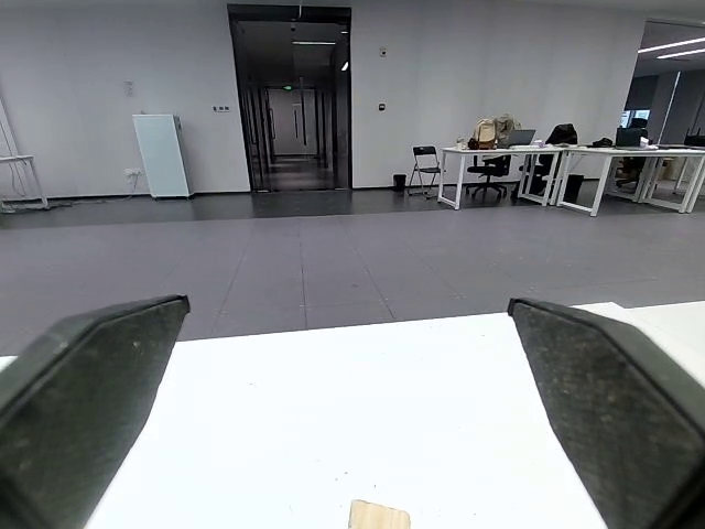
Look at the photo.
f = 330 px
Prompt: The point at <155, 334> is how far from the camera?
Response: Its depth is about 8.3 cm.

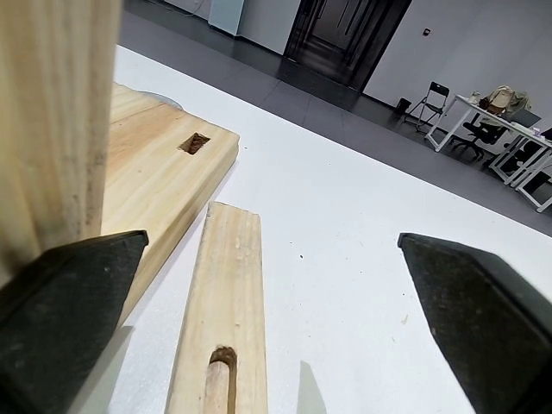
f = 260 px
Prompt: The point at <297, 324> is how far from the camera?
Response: Its depth is about 15.3 cm.

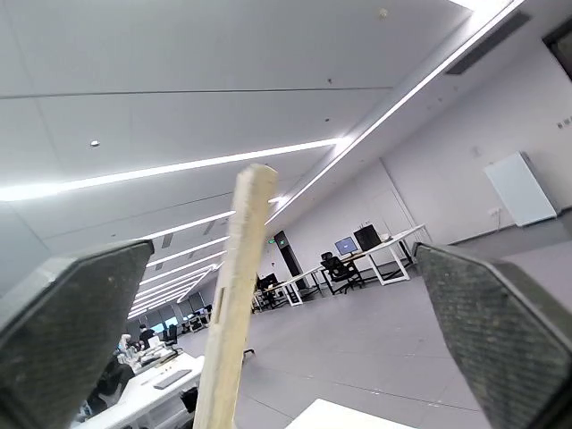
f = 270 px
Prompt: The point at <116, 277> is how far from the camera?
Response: Its depth is about 7.5 cm.

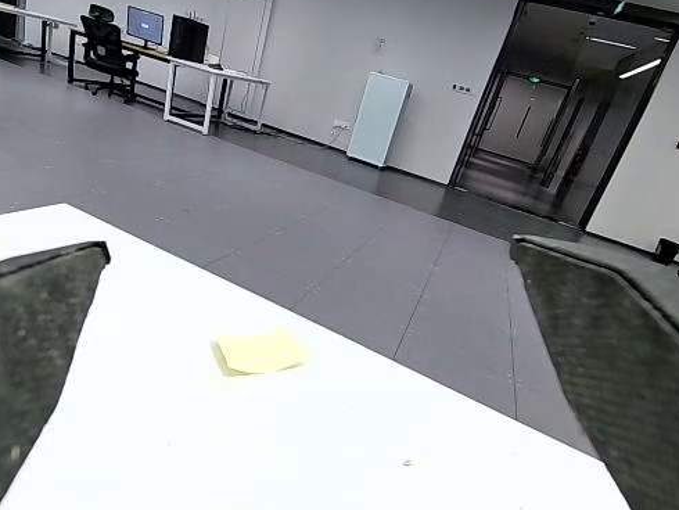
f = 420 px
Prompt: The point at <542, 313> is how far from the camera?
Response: Its depth is about 8.7 cm.

